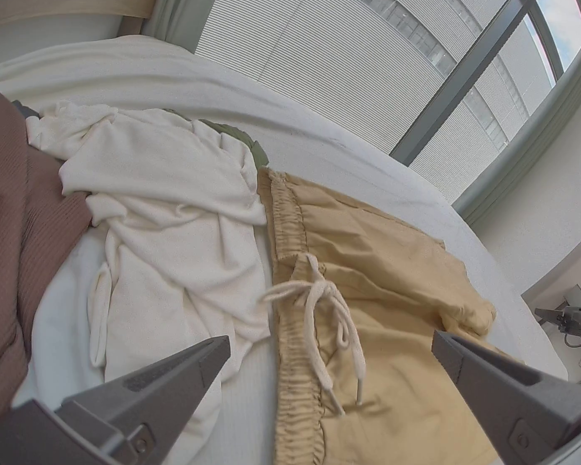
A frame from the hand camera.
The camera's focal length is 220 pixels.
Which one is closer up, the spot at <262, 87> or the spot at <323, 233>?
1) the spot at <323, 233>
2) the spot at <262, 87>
1

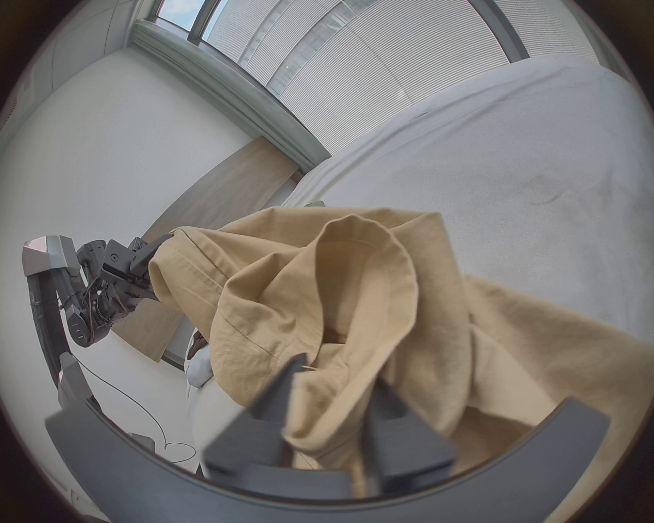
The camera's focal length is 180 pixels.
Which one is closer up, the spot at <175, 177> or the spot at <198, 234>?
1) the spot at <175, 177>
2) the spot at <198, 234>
2

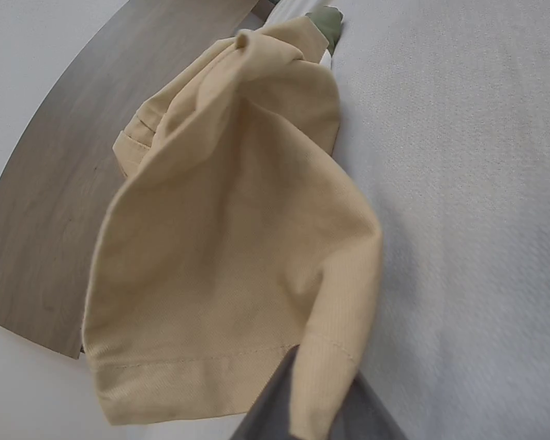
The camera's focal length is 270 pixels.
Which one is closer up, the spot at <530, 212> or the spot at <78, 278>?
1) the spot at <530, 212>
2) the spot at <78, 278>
1

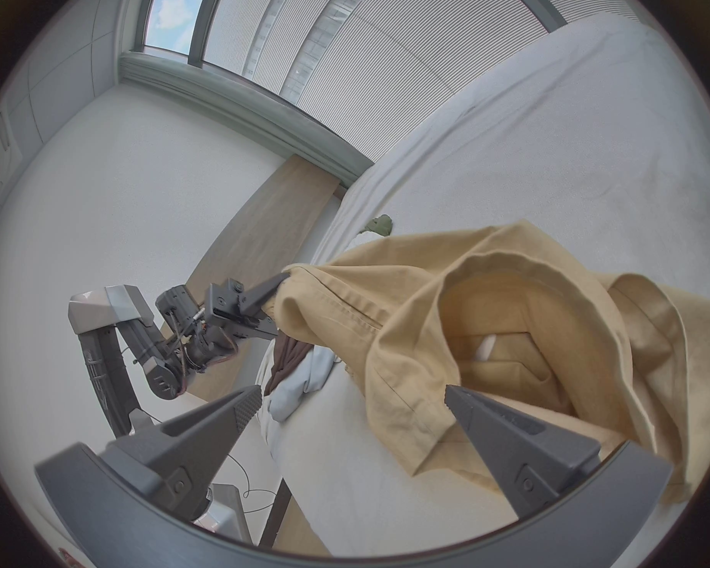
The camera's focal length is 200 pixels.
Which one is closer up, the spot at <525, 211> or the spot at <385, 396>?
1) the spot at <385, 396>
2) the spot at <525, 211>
1

